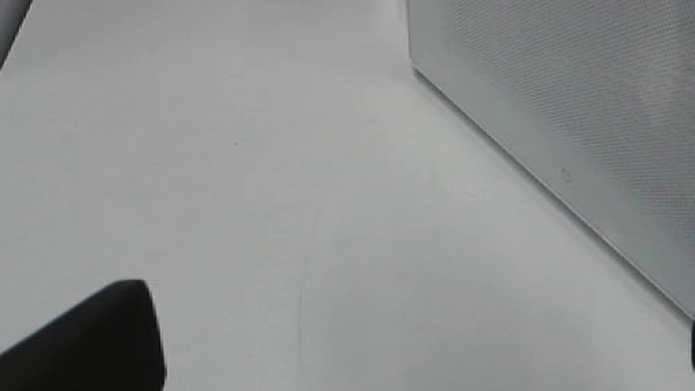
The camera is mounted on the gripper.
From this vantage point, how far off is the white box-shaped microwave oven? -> 31.7 centimeters
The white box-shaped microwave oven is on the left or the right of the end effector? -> right
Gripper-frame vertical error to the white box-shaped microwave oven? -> 2.1 centimeters up
